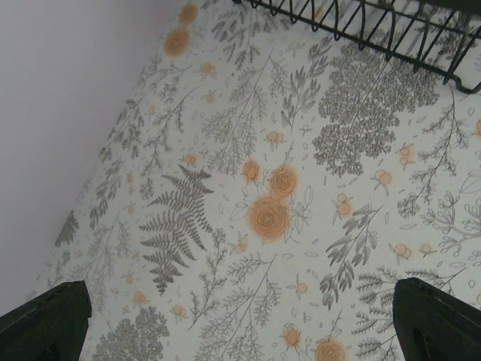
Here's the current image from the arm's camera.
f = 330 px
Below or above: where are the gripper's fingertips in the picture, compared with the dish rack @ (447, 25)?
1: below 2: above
1: below

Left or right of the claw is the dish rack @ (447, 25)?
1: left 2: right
2: right

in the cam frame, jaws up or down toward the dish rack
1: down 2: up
2: up

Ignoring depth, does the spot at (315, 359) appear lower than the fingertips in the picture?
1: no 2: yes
2: yes

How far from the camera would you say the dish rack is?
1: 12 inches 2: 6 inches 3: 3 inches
1: 12 inches

